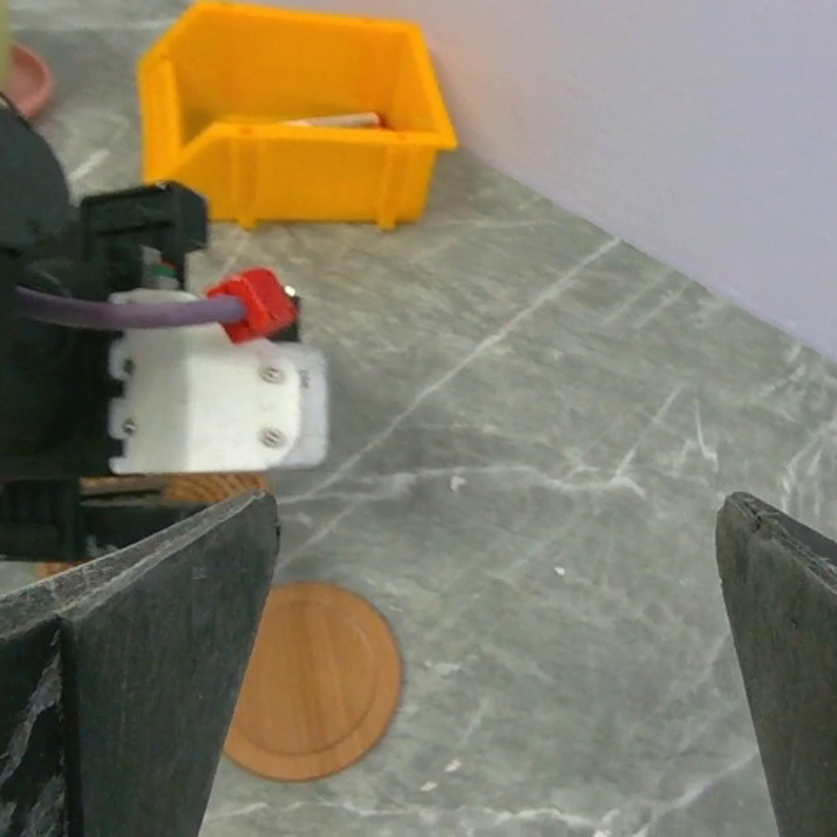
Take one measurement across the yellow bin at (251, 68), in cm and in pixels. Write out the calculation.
Physical size ≈ 19.6 cm
Edge pixels: (141, 103), (456, 140)
Size in pixels = √((456 − 141)² + (140 − 103)²) = 317 px
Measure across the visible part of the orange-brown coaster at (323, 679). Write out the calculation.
Physical size ≈ 8.7 cm
Edge pixels: (294, 780), (350, 591)
Size in pixels = √((350 − 294)² + (780 − 591)²) = 197 px
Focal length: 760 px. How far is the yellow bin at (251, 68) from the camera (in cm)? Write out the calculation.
Depth = focal length × physical size ÷ size in pixels = 760 × 19.6 ÷ 317 = 47.0 cm
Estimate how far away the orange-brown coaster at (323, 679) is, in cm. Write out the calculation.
Depth = focal length × physical size ÷ size in pixels = 760 × 8.7 ÷ 197 = 33.6 cm
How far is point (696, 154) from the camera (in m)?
0.51
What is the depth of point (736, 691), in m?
0.42
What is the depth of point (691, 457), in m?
0.49
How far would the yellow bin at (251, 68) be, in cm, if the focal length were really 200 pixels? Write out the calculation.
Depth = focal length × physical size ÷ size in pixels = 200 × 19.6 ÷ 317 = 12.4 cm
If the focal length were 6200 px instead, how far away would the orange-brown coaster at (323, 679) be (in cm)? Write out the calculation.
Depth = focal length × physical size ÷ size in pixels = 6200 × 8.7 ÷ 197 = 273.8 cm
